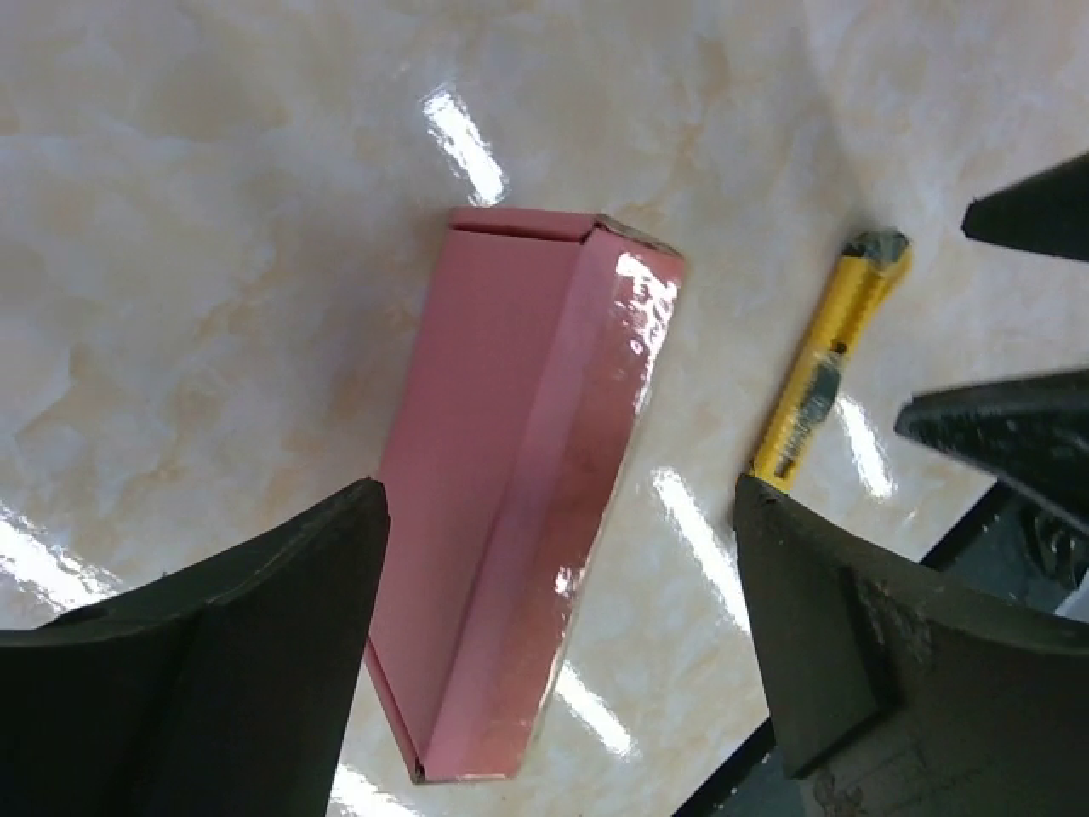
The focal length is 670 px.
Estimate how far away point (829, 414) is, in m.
0.29
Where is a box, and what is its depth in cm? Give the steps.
Pixel: (550, 305)
Edges: (411, 773), (576, 215)
Span in pixels = sqrt((576 - 411)^2 + (773 - 215)^2) = 582 px
Physical span: about 12.7 cm
Depth = focal length * physical span / span in pixels = 670 * 12.7 / 582 = 14.6 cm
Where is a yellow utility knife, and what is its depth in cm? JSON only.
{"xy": [875, 259], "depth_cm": 26.5}
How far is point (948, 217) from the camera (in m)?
0.29
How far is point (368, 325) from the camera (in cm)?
19.5
